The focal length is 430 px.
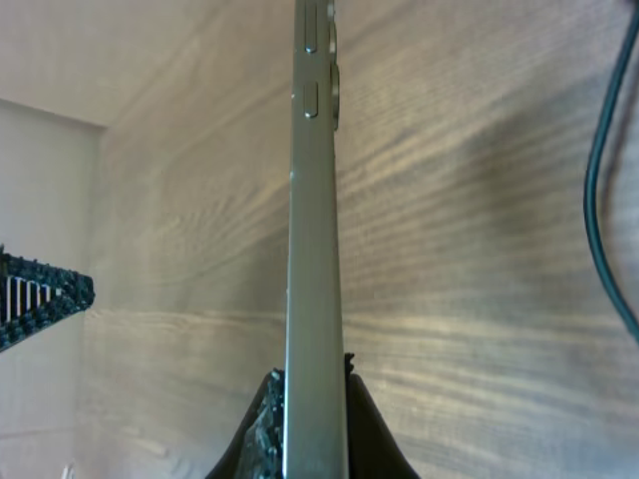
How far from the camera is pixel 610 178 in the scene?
189 millimetres

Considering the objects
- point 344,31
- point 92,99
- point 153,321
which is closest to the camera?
point 344,31

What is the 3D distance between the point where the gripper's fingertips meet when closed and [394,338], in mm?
186

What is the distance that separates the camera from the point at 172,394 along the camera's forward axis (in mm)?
521

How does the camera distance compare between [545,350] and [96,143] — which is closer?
[545,350]

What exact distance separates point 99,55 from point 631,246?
727 millimetres

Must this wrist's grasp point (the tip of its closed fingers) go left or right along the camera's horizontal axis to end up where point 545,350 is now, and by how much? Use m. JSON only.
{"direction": "right", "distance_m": 0.106}

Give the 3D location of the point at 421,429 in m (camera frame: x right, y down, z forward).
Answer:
(0.060, 0.111, 0.252)

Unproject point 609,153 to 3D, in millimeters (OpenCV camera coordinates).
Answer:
(131, -39, 191)

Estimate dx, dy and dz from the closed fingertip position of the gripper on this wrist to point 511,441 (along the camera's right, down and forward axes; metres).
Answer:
(0.094, 0.065, 0.116)

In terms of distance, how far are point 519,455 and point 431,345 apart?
7.0cm

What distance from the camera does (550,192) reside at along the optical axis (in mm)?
209

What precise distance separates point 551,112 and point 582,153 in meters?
0.03

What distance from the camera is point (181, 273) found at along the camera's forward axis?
537 mm

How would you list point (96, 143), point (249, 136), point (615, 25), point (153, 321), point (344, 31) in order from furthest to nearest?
point (96, 143) → point (153, 321) → point (249, 136) → point (344, 31) → point (615, 25)

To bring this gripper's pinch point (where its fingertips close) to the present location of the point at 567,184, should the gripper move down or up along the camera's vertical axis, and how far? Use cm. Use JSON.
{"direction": "up", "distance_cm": 6.1}

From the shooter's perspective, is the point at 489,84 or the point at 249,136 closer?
the point at 489,84

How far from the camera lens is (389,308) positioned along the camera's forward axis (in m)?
0.28

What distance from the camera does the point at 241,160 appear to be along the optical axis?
45.0 centimetres

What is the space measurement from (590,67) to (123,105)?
0.81 metres

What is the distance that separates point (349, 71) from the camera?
333 mm

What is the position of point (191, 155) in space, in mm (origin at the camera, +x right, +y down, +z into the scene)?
(-164, -108, 555)

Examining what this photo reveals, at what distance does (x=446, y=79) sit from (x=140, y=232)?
1.817 feet

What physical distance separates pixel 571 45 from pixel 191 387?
0.47m

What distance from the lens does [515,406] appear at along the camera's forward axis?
0.21 m

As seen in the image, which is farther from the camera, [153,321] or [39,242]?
[39,242]

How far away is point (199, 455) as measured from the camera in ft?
1.49
